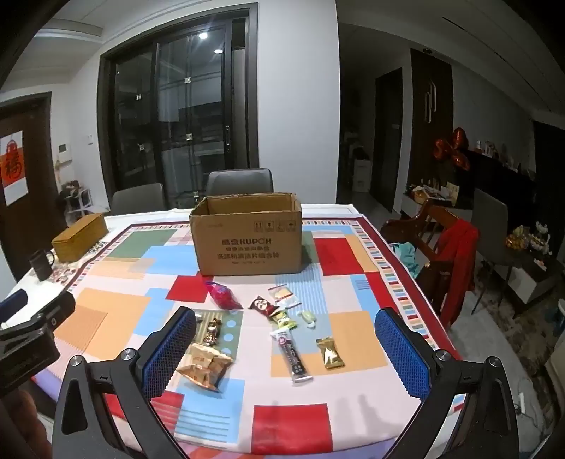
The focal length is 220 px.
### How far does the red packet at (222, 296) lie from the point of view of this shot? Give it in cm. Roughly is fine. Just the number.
39

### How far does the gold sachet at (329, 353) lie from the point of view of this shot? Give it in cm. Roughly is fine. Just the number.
30

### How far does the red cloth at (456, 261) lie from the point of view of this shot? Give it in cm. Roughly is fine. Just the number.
57

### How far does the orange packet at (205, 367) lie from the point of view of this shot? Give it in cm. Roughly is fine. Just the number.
25

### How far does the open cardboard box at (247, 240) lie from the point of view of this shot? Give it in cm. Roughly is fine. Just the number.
44

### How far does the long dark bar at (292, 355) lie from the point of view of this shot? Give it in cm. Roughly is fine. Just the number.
30

